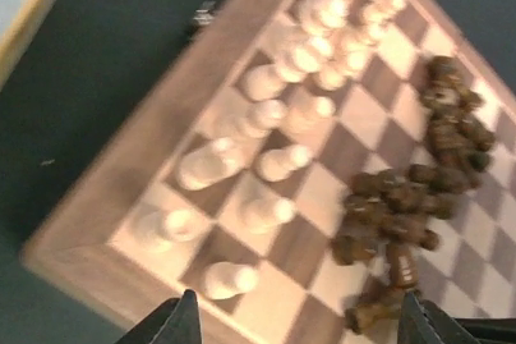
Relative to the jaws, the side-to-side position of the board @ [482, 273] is 5 inches right.
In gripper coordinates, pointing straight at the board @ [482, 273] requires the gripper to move down.
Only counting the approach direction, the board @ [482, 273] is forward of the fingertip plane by 7 inches.
